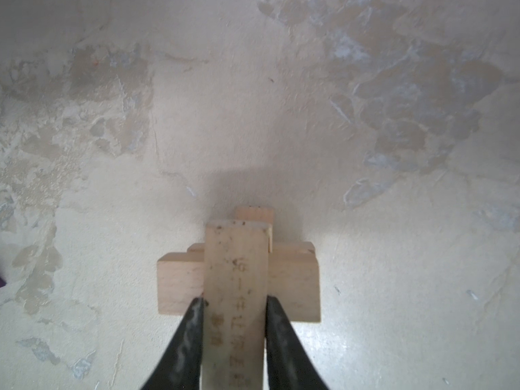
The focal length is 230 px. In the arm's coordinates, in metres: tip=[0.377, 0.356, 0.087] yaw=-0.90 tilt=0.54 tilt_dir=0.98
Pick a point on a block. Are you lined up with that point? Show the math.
Block: pixel (237, 241)
Where the gripper would land: (232, 314)
Error right in the image ~ 0.002 m
Error up in the image ~ 0.029 m
Image right, in the arm's axes = (cos(yaw), sin(yaw)) = (cos(-0.90), sin(-0.90)) = (0.622, -0.783)
Image up, in the arm's axes = (-sin(yaw), cos(yaw)) = (0.783, 0.622)
Move = error right * image right + error up * image up = 0.002 * (0.622, -0.783) + 0.029 * (0.783, 0.622) = (0.024, 0.016) m
New position = tip + move = (0.377, 0.356) + (0.024, 0.016) = (0.401, 0.372) m
Length of the move = sqrt(0.024**2 + 0.016**2) = 0.029 m
Lined up (within 0.02 m)? 0.029 >= 0.02, so no
